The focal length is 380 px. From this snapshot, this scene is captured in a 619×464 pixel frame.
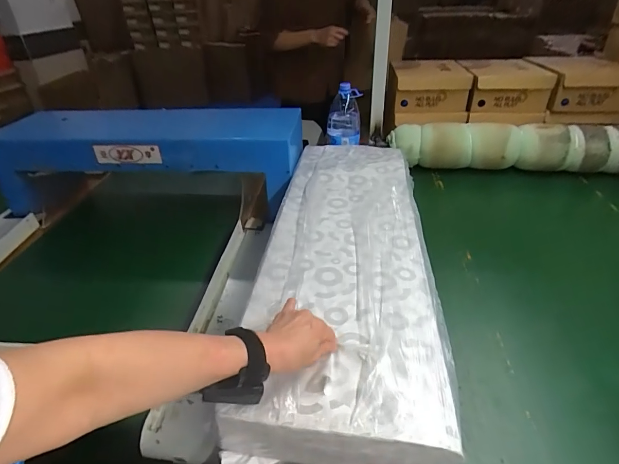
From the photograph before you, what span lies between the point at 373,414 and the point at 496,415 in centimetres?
24.4

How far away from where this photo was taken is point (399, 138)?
1.228 m

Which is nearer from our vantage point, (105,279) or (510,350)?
(510,350)

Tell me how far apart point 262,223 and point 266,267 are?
15.44 inches

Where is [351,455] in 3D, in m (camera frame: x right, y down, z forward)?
(0.049, 0.261, 0.449)

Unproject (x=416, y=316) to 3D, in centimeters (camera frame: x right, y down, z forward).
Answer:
(16.3, 12.9, 58.4)

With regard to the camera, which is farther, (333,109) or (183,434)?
(333,109)

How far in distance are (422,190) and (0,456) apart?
1165mm

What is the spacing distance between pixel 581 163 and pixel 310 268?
1.010 meters

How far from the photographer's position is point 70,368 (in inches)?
10.74

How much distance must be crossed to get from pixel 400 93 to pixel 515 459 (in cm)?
108.6

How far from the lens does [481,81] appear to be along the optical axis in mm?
1249

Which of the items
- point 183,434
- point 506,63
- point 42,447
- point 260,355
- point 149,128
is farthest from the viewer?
point 506,63

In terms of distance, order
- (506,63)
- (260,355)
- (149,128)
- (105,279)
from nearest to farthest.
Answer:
(260,355), (105,279), (149,128), (506,63)

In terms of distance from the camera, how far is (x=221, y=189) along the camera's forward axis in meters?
1.184

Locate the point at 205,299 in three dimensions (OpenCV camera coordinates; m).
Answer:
(-0.216, 0.140, 0.785)

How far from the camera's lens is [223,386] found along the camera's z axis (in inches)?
16.72

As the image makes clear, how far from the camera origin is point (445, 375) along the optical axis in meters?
0.504

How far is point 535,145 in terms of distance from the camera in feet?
3.821

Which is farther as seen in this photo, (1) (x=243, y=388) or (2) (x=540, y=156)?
(2) (x=540, y=156)

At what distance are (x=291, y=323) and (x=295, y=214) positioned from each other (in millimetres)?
396

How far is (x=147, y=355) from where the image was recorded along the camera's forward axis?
323 mm

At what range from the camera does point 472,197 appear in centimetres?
120.6
